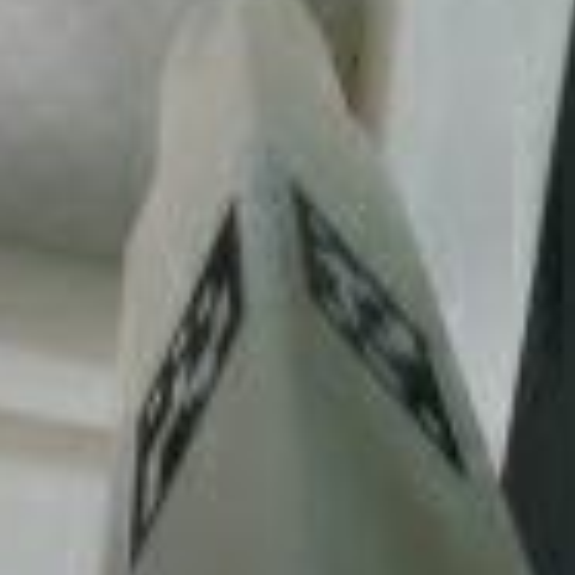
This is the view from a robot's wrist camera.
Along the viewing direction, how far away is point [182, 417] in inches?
3.5 in
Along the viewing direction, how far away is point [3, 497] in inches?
6.4 in
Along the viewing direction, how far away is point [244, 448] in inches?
3.2 in
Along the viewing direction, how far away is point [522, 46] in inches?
6.1 in
